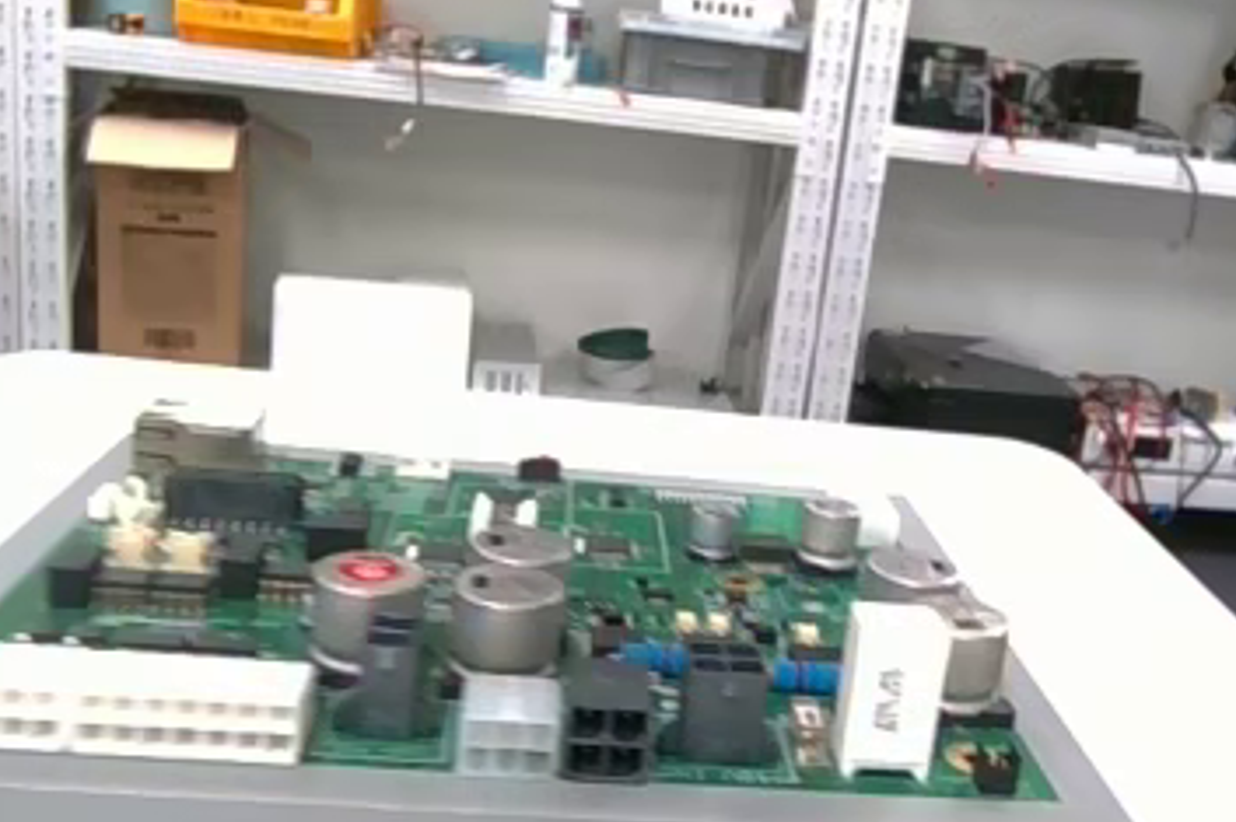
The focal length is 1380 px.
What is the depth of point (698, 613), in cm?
28.1
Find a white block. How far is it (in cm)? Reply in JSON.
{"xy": [891, 666], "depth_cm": 22.7}
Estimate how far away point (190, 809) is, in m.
0.197
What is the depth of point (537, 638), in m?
0.237
